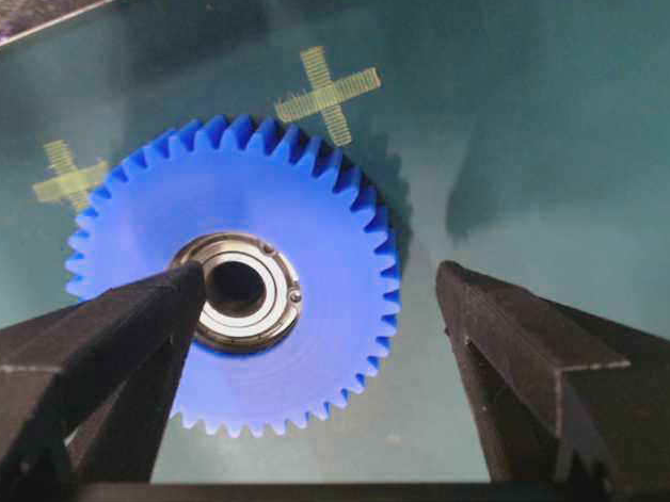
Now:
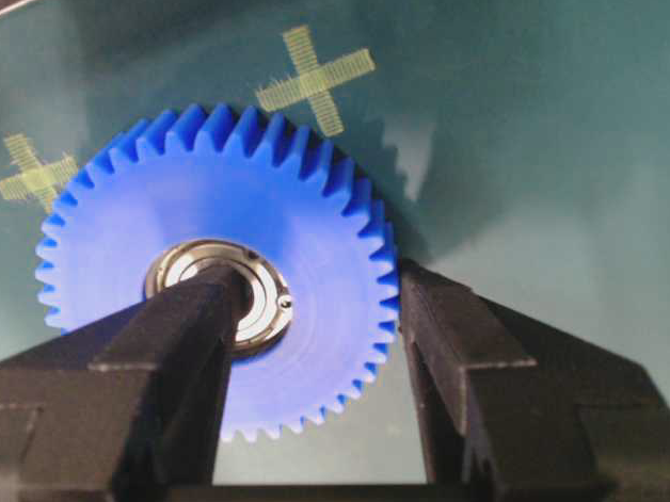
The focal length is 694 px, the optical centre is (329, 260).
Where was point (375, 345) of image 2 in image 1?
[377, 339]
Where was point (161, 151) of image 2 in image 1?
[190, 149]
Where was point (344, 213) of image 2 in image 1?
[351, 208]
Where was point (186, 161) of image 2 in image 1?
[210, 159]
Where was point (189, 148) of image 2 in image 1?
[215, 146]
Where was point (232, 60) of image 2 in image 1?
[254, 75]
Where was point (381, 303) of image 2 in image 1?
[384, 296]
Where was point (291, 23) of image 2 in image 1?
[308, 44]
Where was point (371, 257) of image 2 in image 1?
[376, 250]
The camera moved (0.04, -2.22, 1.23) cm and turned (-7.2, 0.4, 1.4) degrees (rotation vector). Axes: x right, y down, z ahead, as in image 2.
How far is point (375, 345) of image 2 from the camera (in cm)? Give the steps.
In image 1: (377, 339)
Lens distortion: small
Without the rotation = (377, 339) rotated by (7.2, -0.4, -1.4) degrees = (373, 250)
Parallax in y = 250 - 345 = -95 px
Pixels from centre = 250 - 260 = -10 px
Depth = (focal length * move down - pixels from centre * move ahead) / parallax = (694 * (-2.22) - (-10) * 1.23) / (-95) = (-1540.68 - (-12.3)) / (-95) = -1528.38 / (-95) = 16.1 cm
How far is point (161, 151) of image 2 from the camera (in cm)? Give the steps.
In image 1: (190, 149)
Lens distortion: small
Without the rotation = (190, 149) rotated by (7.2, -0.4, -1.4) degrees = (177, 61)
Parallax in y = 61 - 151 = -90 px
Pixels from centre = 61 - 260 = -199 px
Depth = (focal length * move down - pixels from centre * move ahead) / parallax = (694 * (-2.22) - (-199) * 1.23) / (-90) = (-1540.68 - (-244.77)) / (-90) = -1295.91 / (-90) = 14.4 cm
